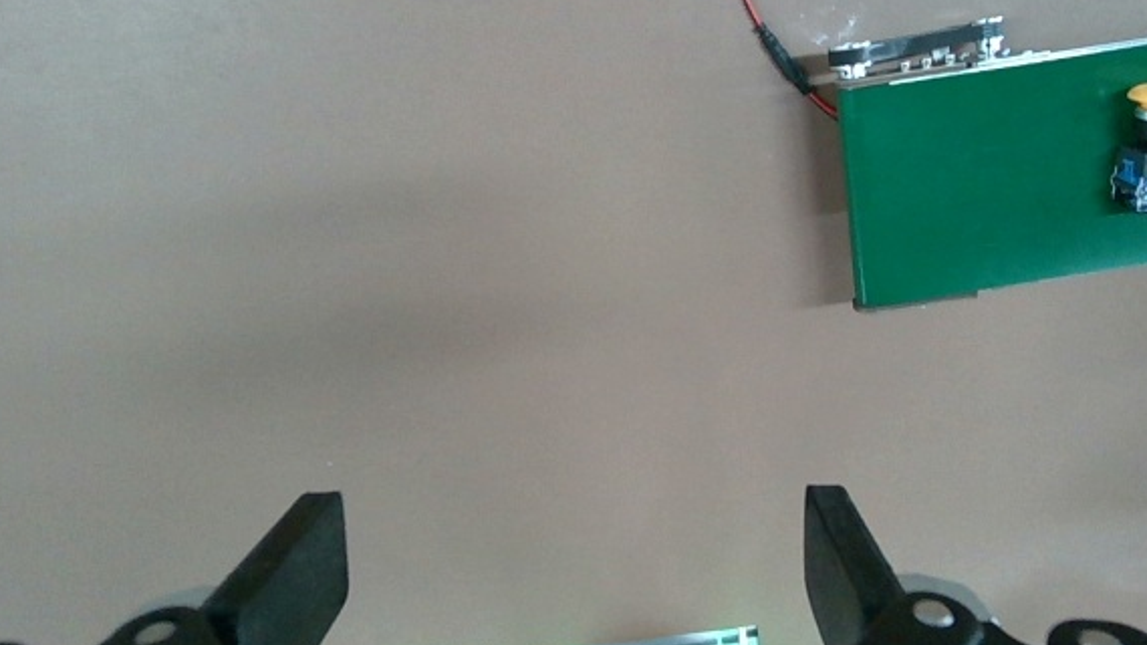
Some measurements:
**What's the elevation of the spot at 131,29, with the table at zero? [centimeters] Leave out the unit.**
0.0

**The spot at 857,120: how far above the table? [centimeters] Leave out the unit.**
6.7

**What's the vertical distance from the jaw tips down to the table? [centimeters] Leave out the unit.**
41.8

